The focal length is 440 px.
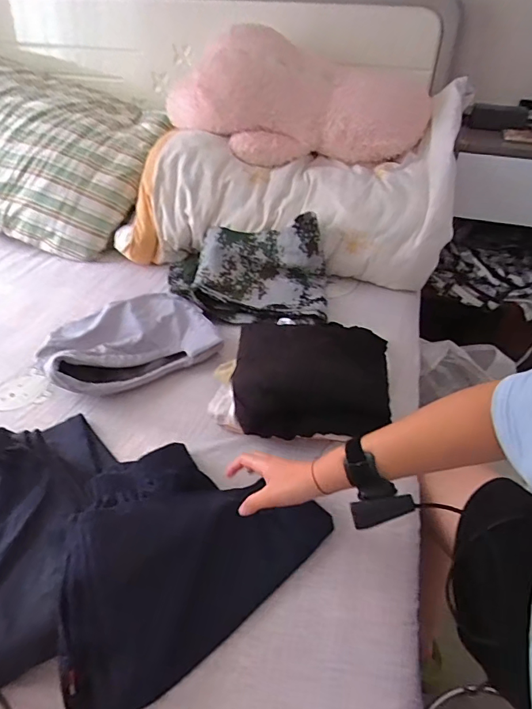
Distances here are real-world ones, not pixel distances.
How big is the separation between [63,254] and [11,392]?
49.3 centimetres

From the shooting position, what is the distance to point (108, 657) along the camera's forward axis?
0.45 m

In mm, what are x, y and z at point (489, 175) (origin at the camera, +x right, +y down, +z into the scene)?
(548, -440, 1048)

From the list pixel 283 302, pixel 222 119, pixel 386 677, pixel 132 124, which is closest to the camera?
pixel 386 677

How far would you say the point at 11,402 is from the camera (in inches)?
31.09

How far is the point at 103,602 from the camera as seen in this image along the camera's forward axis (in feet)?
1.56

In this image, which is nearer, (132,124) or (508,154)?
(508,154)

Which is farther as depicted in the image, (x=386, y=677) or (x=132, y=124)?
(x=132, y=124)

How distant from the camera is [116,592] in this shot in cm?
48.6

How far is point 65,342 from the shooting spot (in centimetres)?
83.2

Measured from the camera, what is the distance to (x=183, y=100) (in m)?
1.10

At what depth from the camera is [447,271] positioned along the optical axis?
1275 millimetres

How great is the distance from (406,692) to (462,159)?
1.07 m

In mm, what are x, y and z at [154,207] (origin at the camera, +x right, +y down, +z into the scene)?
(-279, -370, 1082)

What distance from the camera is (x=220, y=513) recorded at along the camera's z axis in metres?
0.59

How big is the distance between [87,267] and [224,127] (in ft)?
1.68

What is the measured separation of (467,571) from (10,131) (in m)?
1.41

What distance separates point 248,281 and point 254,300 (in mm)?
55

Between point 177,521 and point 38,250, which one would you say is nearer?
point 177,521

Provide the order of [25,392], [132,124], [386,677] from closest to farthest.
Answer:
[386,677], [25,392], [132,124]

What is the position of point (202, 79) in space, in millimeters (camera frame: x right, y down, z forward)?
(-155, -677, 1047)

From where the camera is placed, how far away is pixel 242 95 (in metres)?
1.06

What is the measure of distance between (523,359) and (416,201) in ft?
2.01
